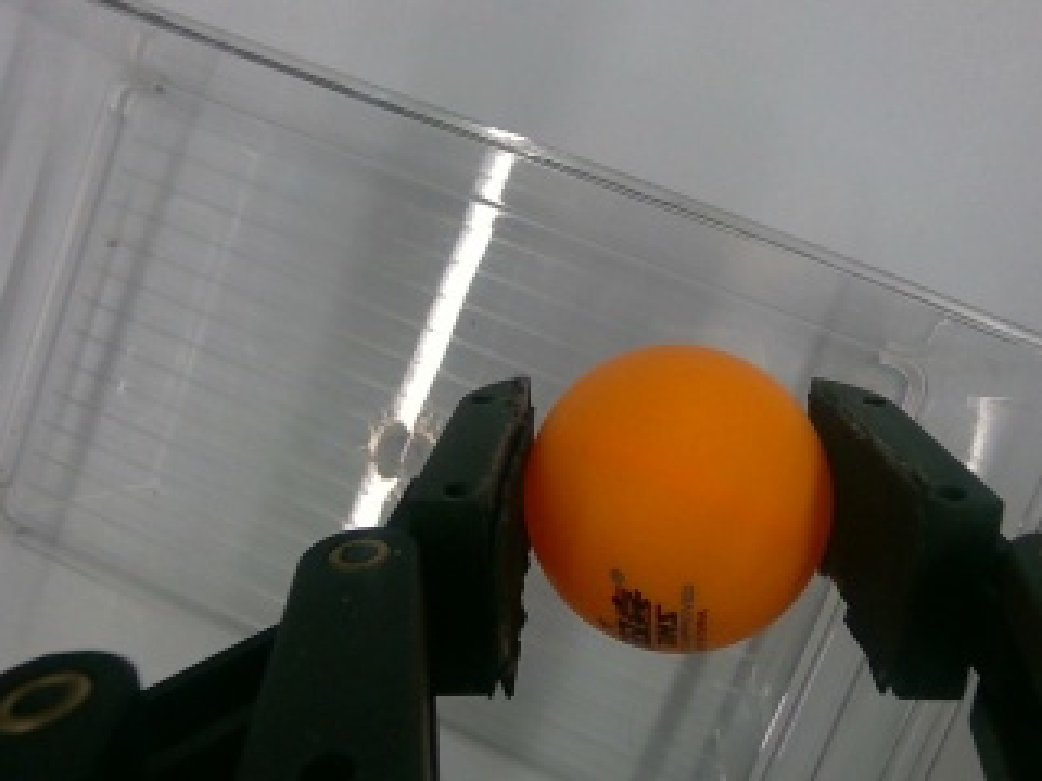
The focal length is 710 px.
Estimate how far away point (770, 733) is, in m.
0.20
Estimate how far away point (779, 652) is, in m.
0.20
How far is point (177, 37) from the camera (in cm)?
21.6
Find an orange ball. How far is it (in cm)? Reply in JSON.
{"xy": [678, 496], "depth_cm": 7.1}
